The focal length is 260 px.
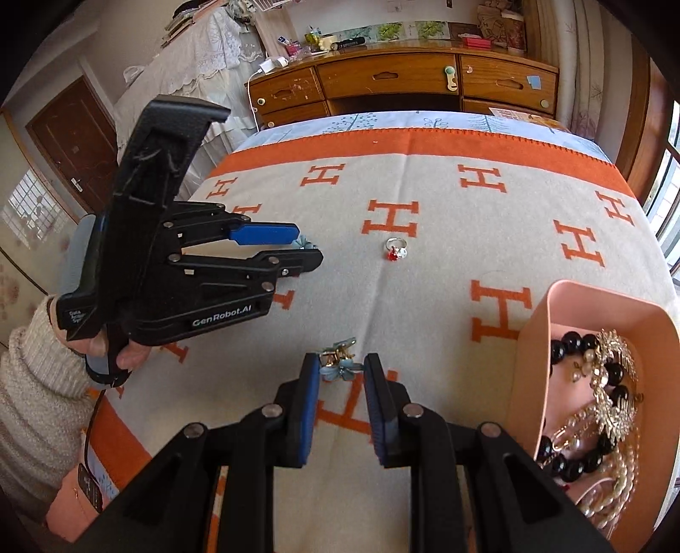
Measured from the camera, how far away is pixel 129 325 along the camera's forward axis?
0.091m

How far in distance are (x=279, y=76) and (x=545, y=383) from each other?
1.136 metres

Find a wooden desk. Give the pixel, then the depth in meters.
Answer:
(403, 83), 0.638 meters

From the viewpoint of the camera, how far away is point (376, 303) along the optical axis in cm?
17.3

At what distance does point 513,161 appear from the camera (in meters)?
0.216

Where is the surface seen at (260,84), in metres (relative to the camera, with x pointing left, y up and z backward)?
(0.324, 0.848, -0.763)

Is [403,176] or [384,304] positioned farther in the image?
[403,176]

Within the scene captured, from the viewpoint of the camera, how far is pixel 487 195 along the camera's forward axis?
19.8 cm

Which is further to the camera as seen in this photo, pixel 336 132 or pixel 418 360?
pixel 336 132

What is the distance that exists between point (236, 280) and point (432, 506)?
129mm

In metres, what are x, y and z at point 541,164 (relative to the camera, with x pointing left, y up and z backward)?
(-0.230, 0.147, -0.204)

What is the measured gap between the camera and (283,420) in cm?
7.7

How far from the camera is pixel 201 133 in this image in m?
0.068

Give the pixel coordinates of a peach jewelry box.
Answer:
(595, 315)

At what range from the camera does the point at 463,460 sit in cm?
6.3

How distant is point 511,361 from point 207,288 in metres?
0.174

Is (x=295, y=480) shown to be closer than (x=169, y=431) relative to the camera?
Yes

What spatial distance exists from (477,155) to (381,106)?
76.6 cm

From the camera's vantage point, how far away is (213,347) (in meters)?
0.191
